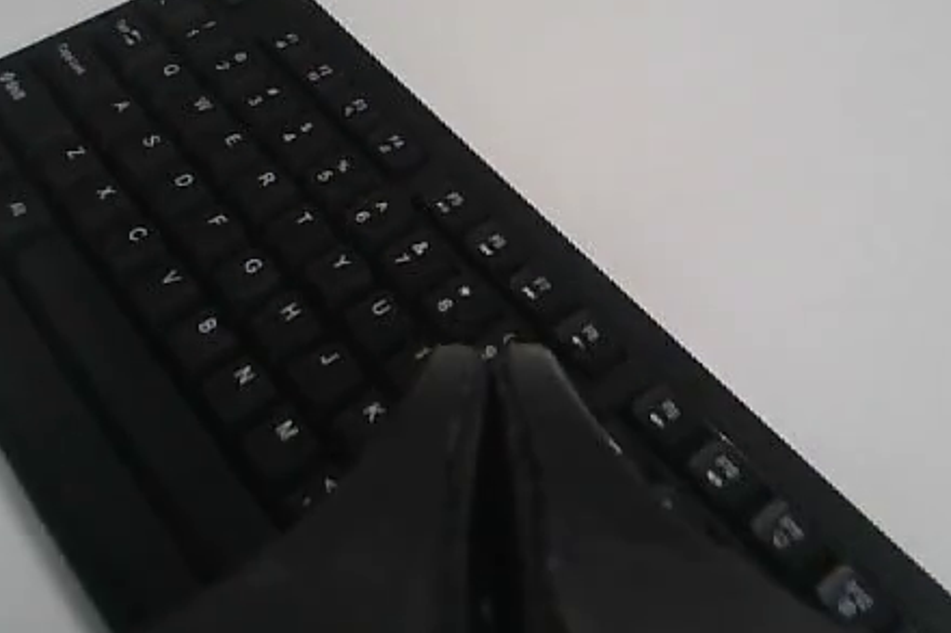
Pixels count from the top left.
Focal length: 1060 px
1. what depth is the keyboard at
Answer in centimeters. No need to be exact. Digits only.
29
